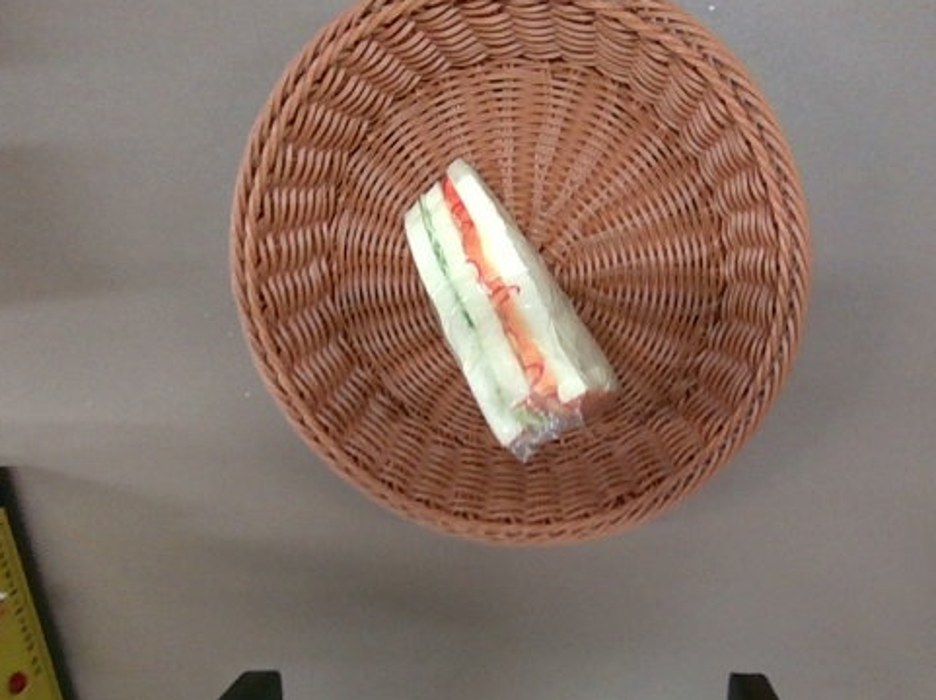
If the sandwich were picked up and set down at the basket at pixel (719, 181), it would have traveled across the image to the right.
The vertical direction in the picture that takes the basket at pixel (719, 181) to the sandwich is down.
